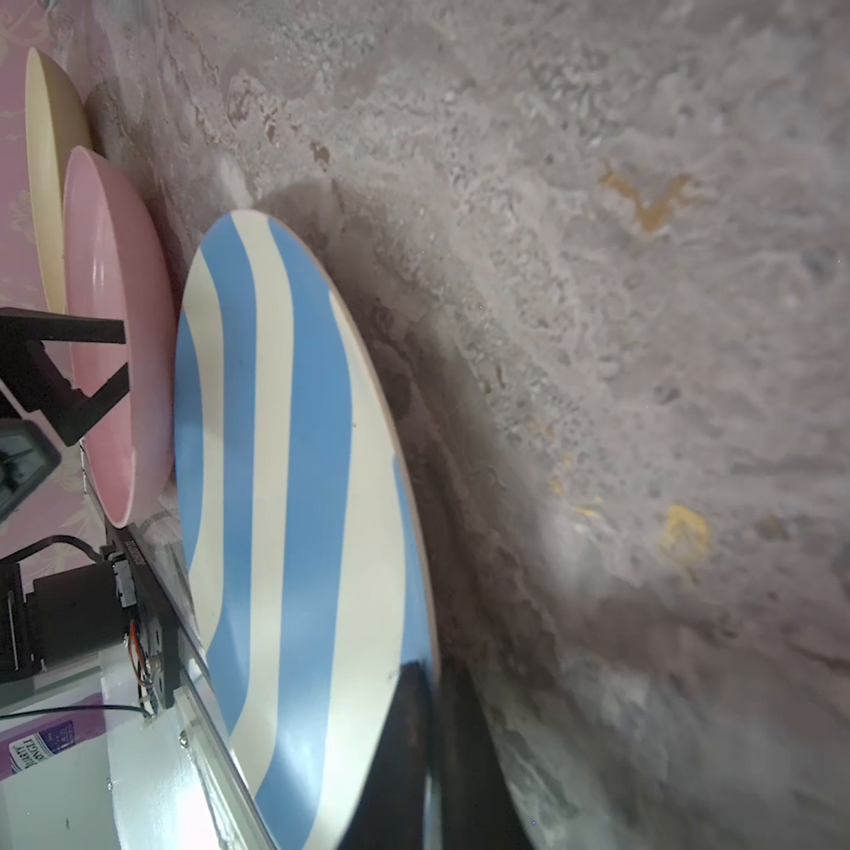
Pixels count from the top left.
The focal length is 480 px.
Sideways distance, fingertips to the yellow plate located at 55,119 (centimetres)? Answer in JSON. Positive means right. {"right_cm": -25.0}
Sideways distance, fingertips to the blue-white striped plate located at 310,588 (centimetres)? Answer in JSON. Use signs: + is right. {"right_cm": -3.7}
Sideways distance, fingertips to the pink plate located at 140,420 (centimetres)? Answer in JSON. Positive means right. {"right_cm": -13.2}
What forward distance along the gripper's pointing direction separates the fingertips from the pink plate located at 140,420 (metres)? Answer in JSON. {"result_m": 0.130}
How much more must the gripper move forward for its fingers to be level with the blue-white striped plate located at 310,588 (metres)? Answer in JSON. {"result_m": 0.048}
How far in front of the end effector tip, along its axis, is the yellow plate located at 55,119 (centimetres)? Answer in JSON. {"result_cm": 29.9}
